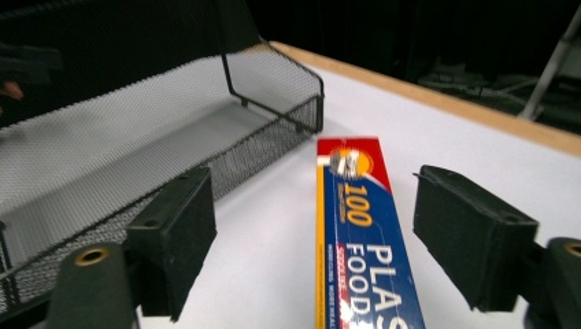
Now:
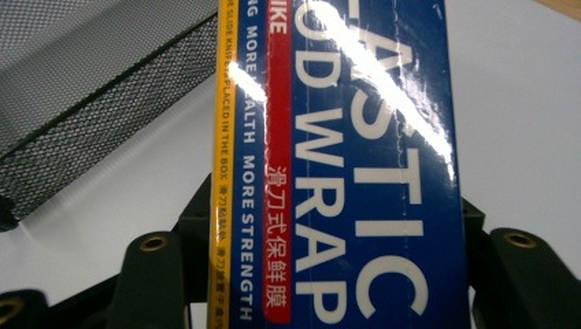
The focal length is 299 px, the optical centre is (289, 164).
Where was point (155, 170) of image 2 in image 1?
hidden
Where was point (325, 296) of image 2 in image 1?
out of view
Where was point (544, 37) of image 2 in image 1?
[519, 159]
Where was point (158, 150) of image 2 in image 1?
hidden
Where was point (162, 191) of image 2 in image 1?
hidden
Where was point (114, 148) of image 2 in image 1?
hidden
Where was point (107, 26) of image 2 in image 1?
[148, 154]
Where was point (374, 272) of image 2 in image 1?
out of view
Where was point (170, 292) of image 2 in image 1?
on the gripper
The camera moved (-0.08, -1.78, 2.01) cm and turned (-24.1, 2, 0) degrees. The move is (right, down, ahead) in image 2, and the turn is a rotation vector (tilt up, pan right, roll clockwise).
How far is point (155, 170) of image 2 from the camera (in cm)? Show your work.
Same point in image 1: hidden, so can't triangulate
Depth by eye ~ 21.9 cm
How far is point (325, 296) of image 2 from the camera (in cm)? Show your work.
Same point in image 1: out of view, so can't triangulate
Depth by eye ~ 6.3 cm
